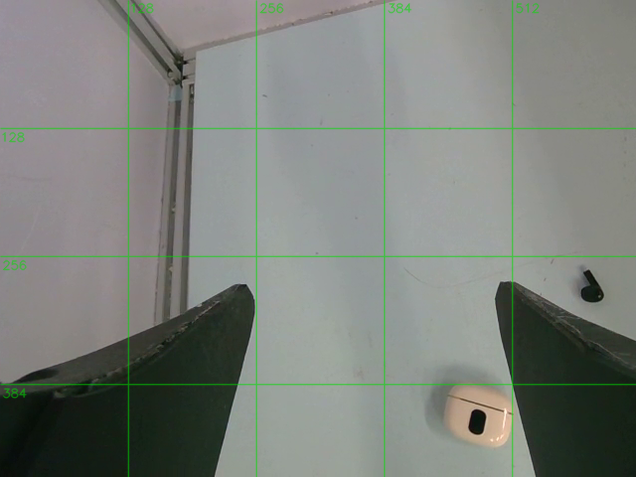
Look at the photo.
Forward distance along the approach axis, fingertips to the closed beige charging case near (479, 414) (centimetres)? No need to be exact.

Roughly 3 cm.

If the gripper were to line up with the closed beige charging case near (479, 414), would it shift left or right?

Looks like right.

